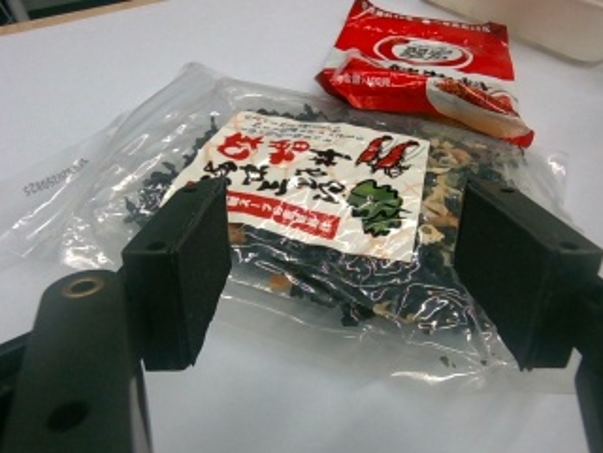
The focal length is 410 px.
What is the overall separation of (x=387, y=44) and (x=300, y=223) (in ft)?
0.86

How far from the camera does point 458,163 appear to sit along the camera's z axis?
0.22 m

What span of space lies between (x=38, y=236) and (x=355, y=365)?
157 millimetres

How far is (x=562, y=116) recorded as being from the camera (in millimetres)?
305

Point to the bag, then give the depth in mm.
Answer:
(315, 218), 191 mm

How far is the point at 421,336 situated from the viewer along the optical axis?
16.1 centimetres

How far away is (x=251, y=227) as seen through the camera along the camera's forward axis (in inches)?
7.34

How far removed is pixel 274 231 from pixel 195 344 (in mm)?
105

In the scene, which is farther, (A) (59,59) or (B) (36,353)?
(A) (59,59)

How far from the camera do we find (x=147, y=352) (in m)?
0.08

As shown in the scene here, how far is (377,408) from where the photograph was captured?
0.15 metres

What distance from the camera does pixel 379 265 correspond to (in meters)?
0.17

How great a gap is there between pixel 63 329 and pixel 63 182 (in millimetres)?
185

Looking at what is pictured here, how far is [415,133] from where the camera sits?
24.9 centimetres

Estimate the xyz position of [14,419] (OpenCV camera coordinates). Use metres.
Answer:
(-0.034, 0.023, 0.050)

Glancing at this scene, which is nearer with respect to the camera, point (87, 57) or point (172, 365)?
point (172, 365)

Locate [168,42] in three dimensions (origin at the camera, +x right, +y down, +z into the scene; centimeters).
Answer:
(-11.6, -16.2, 36.4)

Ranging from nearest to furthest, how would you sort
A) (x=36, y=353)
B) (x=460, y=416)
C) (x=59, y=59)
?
(x=36, y=353) < (x=460, y=416) < (x=59, y=59)
